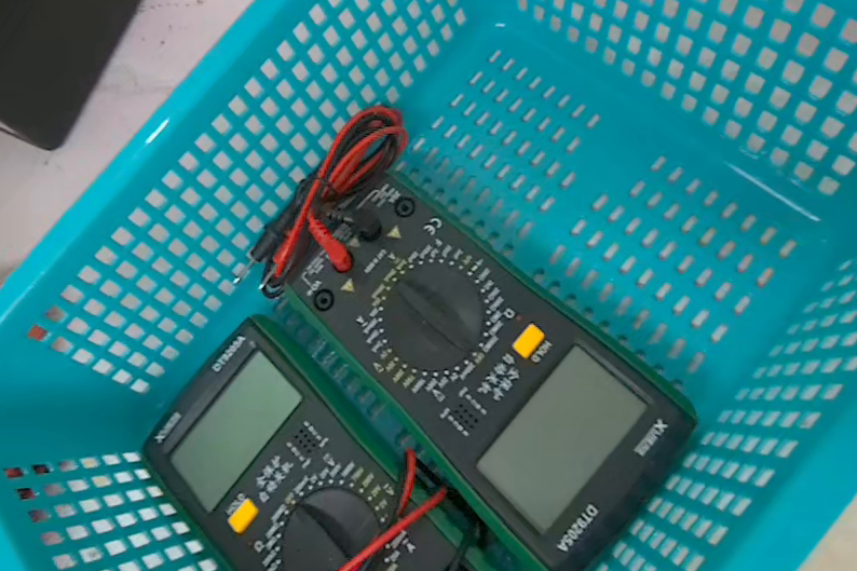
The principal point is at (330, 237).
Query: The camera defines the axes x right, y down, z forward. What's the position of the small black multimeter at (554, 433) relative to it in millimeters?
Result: (89, 79, 291)
